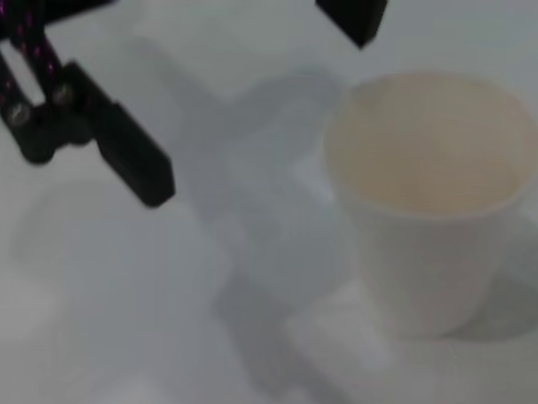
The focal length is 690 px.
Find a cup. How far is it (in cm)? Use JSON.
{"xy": [390, 148], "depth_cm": 26.6}
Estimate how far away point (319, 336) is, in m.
0.294
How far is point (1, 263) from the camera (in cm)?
33.6
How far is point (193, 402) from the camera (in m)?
0.281
